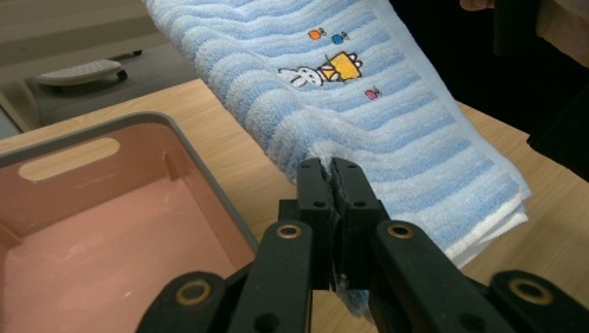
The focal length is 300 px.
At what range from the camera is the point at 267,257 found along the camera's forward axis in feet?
0.202

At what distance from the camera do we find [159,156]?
0.329 meters

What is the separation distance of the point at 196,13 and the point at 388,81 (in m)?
0.125

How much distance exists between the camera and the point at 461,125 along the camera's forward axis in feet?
0.574

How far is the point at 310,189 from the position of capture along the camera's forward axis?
0.089 meters

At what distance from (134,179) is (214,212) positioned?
132 mm

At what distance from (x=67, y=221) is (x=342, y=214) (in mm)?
336

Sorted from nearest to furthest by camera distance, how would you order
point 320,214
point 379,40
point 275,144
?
point 320,214, point 275,144, point 379,40

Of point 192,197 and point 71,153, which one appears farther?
point 71,153

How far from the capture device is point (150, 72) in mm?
1771

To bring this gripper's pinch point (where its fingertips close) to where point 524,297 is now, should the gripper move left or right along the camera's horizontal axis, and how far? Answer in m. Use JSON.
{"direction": "right", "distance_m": 0.030}

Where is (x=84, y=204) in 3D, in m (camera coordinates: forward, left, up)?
(0.314, 0.220, -0.041)

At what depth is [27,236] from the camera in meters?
0.294

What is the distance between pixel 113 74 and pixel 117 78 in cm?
6.2

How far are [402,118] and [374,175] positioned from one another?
0.166 ft

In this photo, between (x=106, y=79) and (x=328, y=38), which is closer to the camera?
(x=328, y=38)

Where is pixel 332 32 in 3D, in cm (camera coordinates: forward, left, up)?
(20.3, -2.7, 9.0)

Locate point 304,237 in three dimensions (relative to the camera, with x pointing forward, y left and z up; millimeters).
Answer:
(67, -3, -16)

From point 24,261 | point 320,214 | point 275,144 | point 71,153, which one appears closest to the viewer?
point 320,214

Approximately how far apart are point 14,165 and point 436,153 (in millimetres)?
341

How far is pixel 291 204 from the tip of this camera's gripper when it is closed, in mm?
24

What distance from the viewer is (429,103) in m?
0.181

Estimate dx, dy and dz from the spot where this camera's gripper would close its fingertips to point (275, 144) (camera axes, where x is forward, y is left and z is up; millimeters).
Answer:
(25, 19, 16)

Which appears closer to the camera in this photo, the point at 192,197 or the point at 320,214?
the point at 320,214

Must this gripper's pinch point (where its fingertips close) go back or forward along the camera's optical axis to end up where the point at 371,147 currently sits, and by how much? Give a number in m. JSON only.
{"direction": "forward", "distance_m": 0.050}

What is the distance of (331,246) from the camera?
0.274 ft

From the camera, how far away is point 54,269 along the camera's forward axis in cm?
27.0
